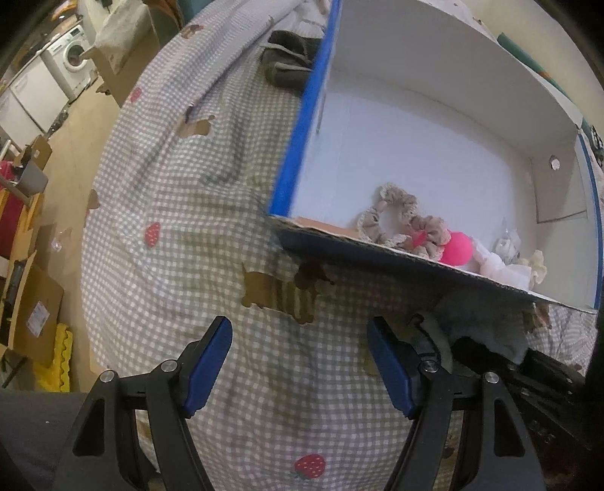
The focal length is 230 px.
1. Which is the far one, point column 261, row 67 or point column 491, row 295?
point column 261, row 67
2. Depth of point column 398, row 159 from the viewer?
19.4 cm
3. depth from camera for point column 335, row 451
11.8 cm
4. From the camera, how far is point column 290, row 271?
17.2 cm
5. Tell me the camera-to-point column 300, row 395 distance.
13.4 cm
